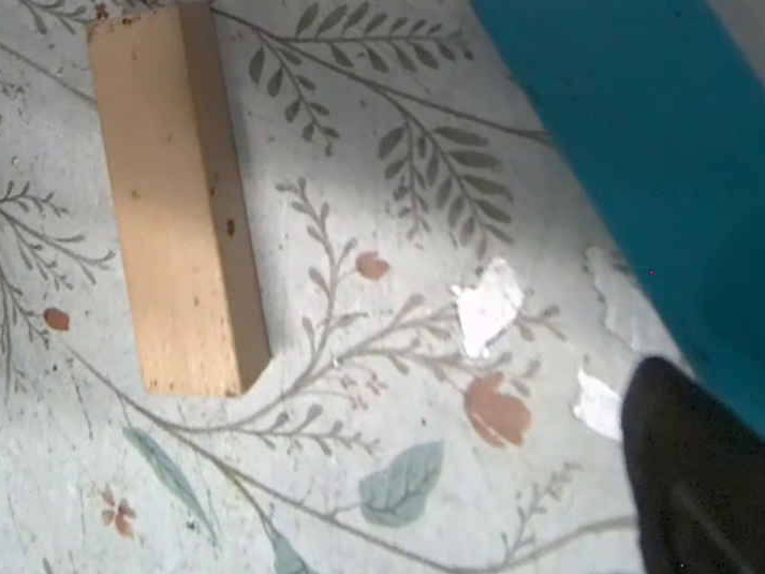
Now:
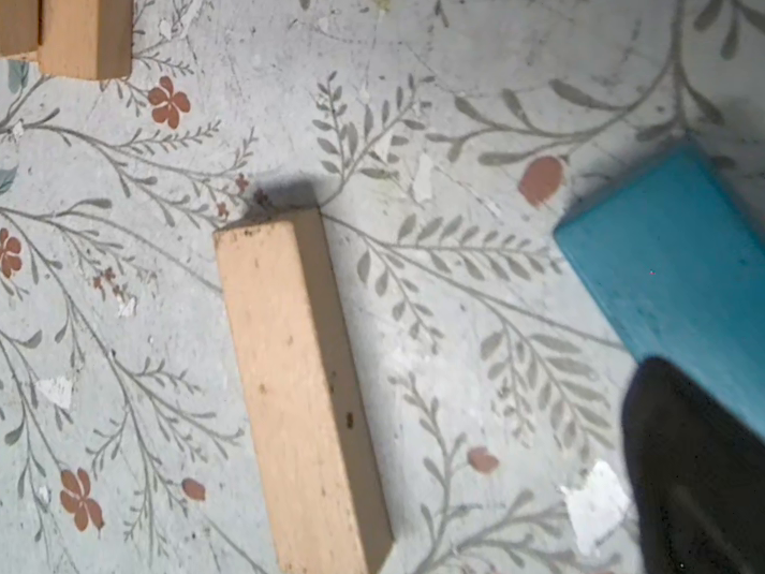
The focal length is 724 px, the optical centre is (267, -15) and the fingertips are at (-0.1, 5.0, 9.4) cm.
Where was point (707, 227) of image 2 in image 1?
out of view
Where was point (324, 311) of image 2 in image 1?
[209, 116]
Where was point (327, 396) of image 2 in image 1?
[206, 200]
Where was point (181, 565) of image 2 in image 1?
[40, 400]
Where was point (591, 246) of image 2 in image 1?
[508, 24]
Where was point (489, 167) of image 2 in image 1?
out of view
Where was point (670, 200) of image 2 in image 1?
out of view
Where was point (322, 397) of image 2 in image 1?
[200, 201]
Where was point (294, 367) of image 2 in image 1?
[171, 168]
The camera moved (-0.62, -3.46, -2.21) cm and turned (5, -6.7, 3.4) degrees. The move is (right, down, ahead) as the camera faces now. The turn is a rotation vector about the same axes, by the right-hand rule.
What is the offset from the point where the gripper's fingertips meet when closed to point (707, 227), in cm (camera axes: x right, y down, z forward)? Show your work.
In image 1: out of view, so can't triangulate
Depth by eye ~ 12.5 cm
Right of the camera ~ 7.6 cm
Down from the camera ~ 3.9 cm
Offset = (right, down, depth) - fingertips = (7.6, 3.9, 12.5) - (-0.1, 5.0, 9.4) = (7.7, -1.1, 3.1) cm
Between the fingers? no
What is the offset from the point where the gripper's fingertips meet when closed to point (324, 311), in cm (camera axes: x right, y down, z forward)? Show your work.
In image 1: (209, 116)
Lens distortion: small, but non-square pixels can throw off triangulation
Depth by eye ~ 17.1 cm
Right of the camera ~ 1.4 cm
Down from the camera ~ 7.2 cm
Offset = (right, down, depth) - fingertips = (1.4, 7.2, 17.1) - (-0.1, 5.0, 9.4) = (1.5, 2.2, 7.7) cm
Between the fingers? no
